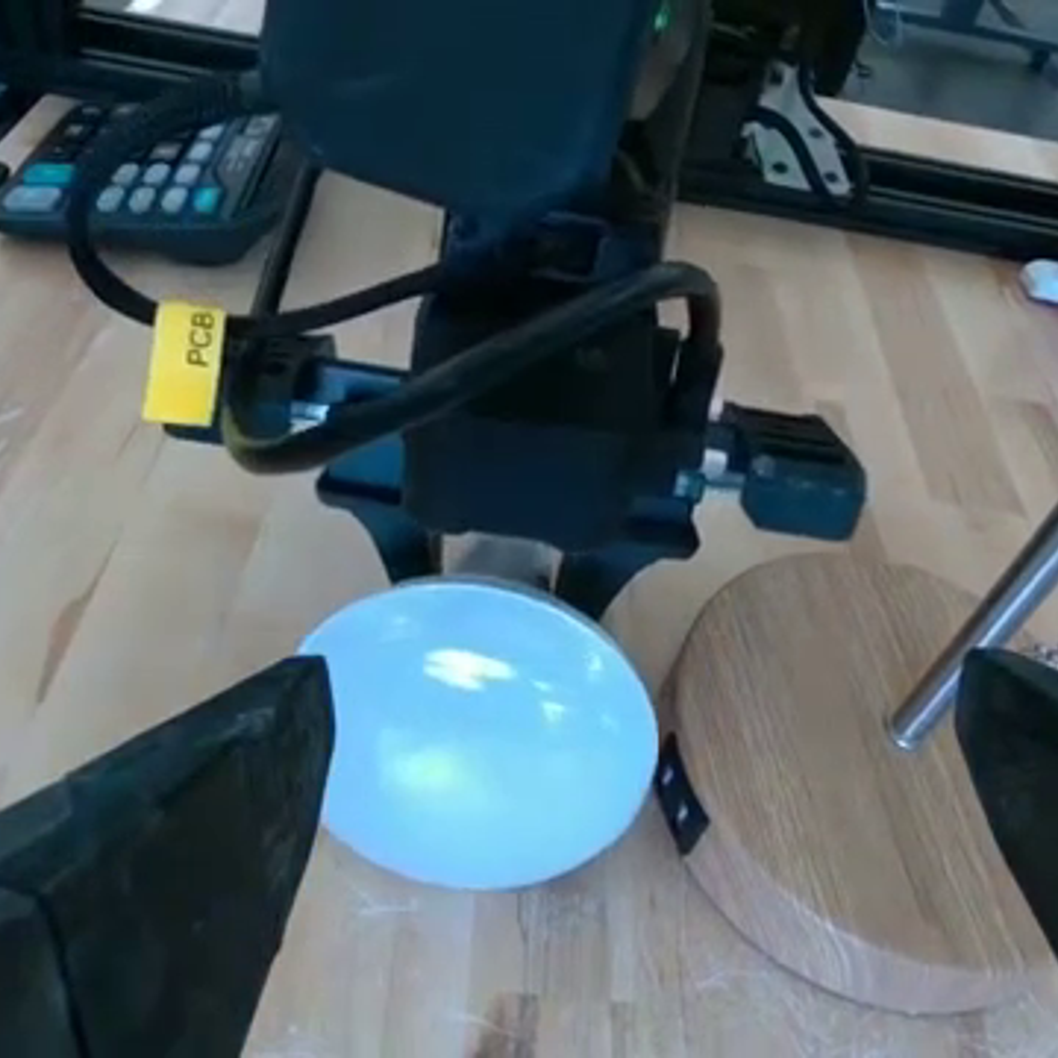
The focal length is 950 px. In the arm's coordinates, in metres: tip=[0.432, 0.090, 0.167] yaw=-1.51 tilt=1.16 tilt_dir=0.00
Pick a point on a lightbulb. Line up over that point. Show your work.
Lightbulb: pixel (477, 771)
Spot straight below the gripper: below the image
Gap right in the image ≈ -0.015 m
Gap up in the image ≈ 0.050 m
Image right, in the arm's axes = (cos(yaw), sin(yaw)) = (cos(-1.51), sin(-1.51)) = (0.061, -0.998)
Image up, in the arm's axes = (-sin(yaw), cos(yaw)) = (0.998, 0.061)
Move = gap right · image right + gap up · image up = -0.015 · (0.061, -0.998) + 0.050 · (0.998, 0.061) = (0.049, 0.018) m
Target = tip + move = (0.432, 0.090) + (0.049, 0.018) = (0.481, 0.108) m
Length of the move = √(0.049² + 0.018²) = 0.052 m
Lined up already (within 0.02 m)? 0.052 ≥ 0.02, so no
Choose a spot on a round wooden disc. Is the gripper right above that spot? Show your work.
Round wooden disc: pixel (859, 771)
Spot straight below the gripper: below the image
Gap right in the image ≈ 0.089 m
Gap up in the image ≈ 0.071 m
Image right, in the arm's axes = (cos(yaw), sin(yaw)) = (cos(-1.51), sin(-1.51)) = (0.061, -0.998)
Image up, in the arm's axes = (-sin(yaw), cos(yaw)) = (0.998, 0.061)
Move = gap right · image right + gap up · image up = 0.089 · (0.061, -0.998) + 0.071 · (0.998, 0.061) = (0.076, -0.084) m
Target = tip + move = (0.432, 0.090) + (0.076, -0.084) = (0.508, 0.006) m
Length of the move = √(0.076² + (-0.084)²) = 0.113 m
Lined up (within 0.02 m)? 0.113 ≥ 0.02, so no
